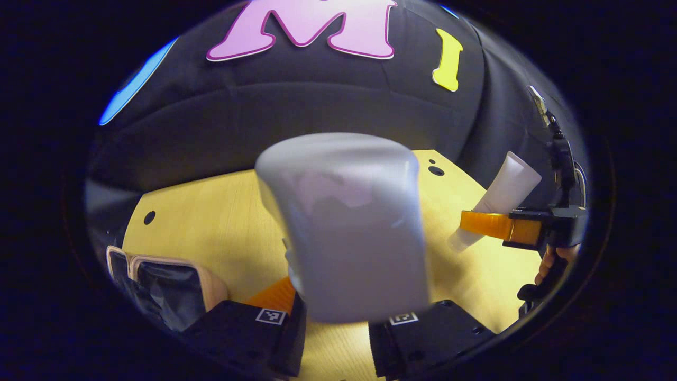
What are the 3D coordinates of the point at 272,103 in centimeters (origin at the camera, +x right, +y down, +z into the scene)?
(-13.3, -19.5, 26.5)

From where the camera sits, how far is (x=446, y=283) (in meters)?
0.210

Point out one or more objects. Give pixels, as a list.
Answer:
- suitcase [169, 286]
- pump bottle [349, 227]
- tube [502, 201]

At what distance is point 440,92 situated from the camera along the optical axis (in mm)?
349

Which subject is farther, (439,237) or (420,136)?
(420,136)

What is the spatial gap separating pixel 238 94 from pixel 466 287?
0.569 m

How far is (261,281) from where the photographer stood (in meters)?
0.207

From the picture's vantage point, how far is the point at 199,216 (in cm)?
27.9

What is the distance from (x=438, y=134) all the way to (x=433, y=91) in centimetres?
19.6

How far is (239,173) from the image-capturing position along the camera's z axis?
388 mm

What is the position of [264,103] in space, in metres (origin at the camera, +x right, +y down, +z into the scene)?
(-0.146, -0.193, 0.257)

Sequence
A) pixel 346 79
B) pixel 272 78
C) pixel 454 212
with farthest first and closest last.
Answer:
pixel 454 212 → pixel 346 79 → pixel 272 78

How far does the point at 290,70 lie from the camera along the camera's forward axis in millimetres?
215

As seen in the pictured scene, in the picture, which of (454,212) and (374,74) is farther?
(454,212)

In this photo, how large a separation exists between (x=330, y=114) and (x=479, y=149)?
690mm

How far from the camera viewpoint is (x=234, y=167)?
36.5cm

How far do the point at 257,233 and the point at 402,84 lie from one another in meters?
0.477

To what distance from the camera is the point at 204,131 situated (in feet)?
0.795
